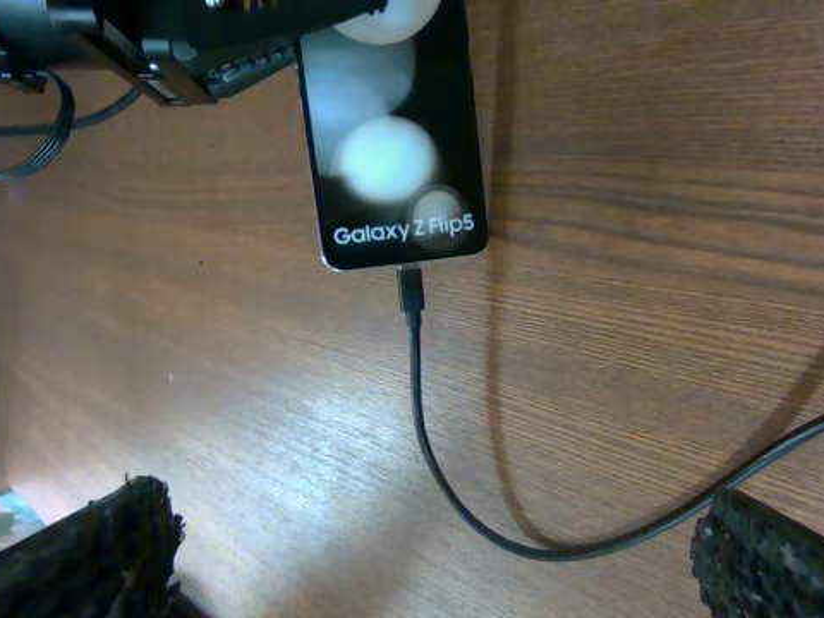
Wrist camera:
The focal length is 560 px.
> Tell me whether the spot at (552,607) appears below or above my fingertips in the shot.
The spot at (552,607) appears below the fingertips in the shot.
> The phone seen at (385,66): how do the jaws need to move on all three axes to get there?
I'd say 0.9 inches to the left, 2.6 inches up and 6.6 inches forward.
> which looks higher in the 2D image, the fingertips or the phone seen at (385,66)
The phone seen at (385,66) is higher in the 2D image.
